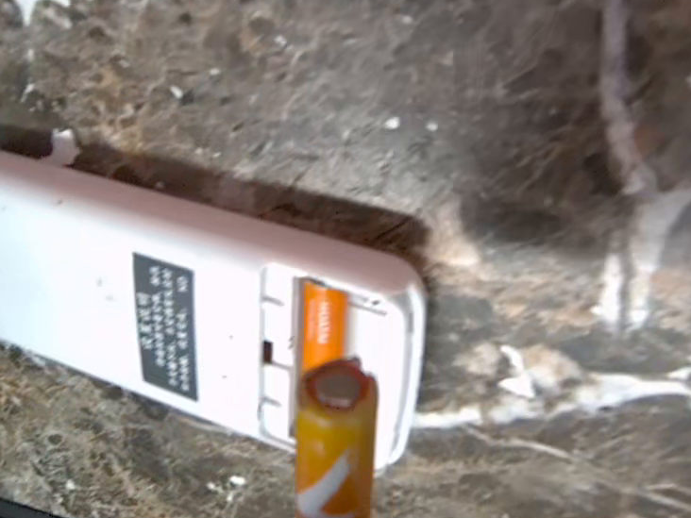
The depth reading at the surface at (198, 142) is 5.9 inches.
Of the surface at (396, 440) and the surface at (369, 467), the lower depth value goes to the surface at (369, 467).
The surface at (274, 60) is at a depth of 5.3 inches.
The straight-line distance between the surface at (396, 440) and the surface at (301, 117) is 2.8 inches.
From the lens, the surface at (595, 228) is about 5.0 inches away.
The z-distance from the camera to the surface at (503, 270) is 5.4 inches.
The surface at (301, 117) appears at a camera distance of 5.4 inches.
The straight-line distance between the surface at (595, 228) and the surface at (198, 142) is 3.5 inches.
